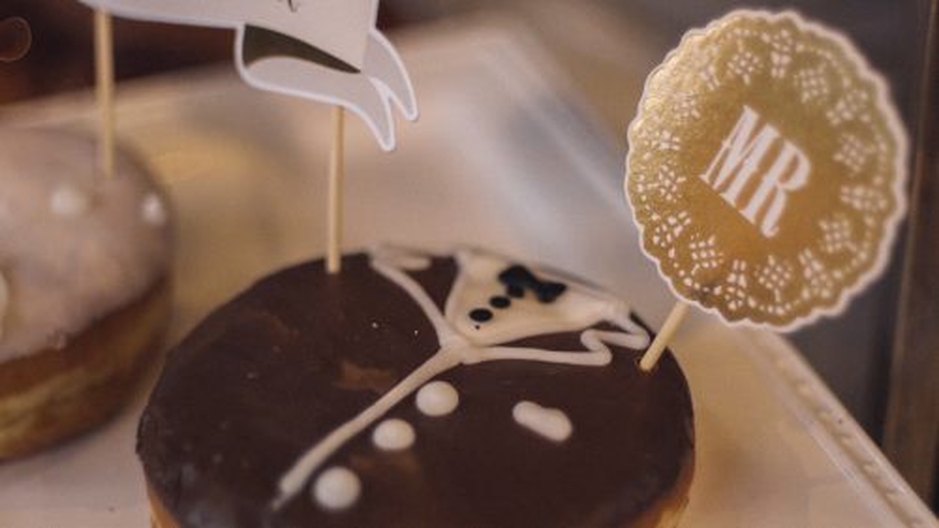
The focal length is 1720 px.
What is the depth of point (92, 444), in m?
0.309
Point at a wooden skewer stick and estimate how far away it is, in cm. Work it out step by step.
Position in the image: (104, 91)
Endpoints: (102, 10), (107, 177)
Span in pixels = sqrt((107 - 102)**2 + (177 - 10)**2) = 167 px
Actual span ~ 3.2 cm
Depth = focal length * actual span / span in pixels = 1720 * 3.2 / 167 = 33.0 cm
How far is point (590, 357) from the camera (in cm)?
28.5
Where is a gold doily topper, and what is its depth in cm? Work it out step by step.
Position in the image: (765, 170)
Endpoints: (750, 12), (784, 327)
Span in pixels = sqrt((784 - 750)**2 + (327 - 12)**2) = 317 px
Actual span ~ 4.9 cm
Depth = focal length * actual span / span in pixels = 1720 * 4.9 / 317 = 26.6 cm
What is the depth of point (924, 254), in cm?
29.1
